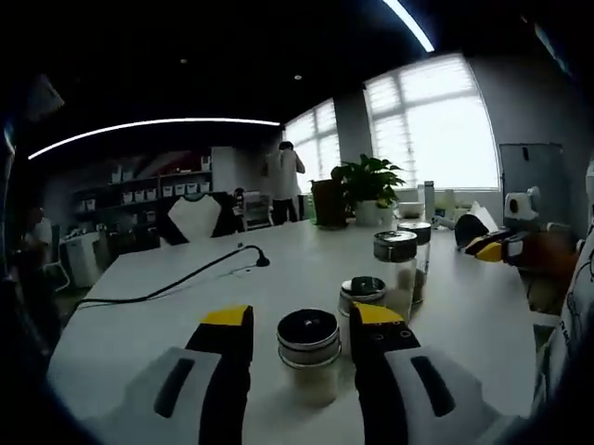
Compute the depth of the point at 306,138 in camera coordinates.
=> The camera is 381.1 centimetres from the point at 306,138.
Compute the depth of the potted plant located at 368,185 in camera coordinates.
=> The camera is 93.2 centimetres from the potted plant located at 368,185.
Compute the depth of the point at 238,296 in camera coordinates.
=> The camera is 34.5 centimetres from the point at 238,296.
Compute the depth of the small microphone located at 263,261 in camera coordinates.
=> The camera is 50.7 centimetres from the small microphone located at 263,261.
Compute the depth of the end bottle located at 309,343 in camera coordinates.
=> The camera is 10.6 centimetres from the end bottle located at 309,343.
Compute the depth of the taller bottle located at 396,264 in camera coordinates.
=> The camera is 19.5 centimetres from the taller bottle located at 396,264.
